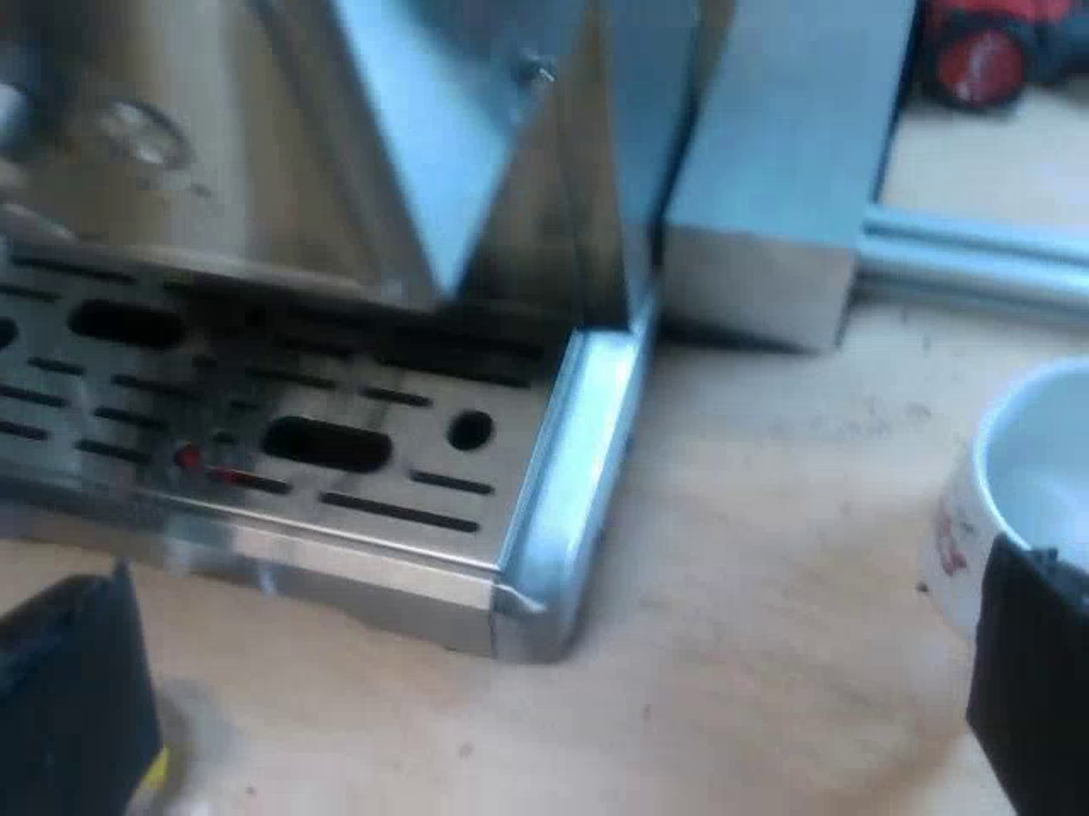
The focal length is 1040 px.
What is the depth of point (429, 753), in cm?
41.0
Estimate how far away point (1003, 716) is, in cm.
9.8
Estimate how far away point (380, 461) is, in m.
0.41
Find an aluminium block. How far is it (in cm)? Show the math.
Position in the image: (775, 172)
Opposite edges: (692, 136), (877, 183)
Apparent span = √((877 − 692)² + (183 − 136)²) = 191 px
Real span ≈ 7.9 cm
Depth = focal length × real span / apparent span = 1040 × 7.9 / 191 = 43.0 cm
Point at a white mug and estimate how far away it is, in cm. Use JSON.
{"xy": [1020, 476], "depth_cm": 41.5}
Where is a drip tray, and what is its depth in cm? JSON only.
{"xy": [273, 466], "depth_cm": 41.6}
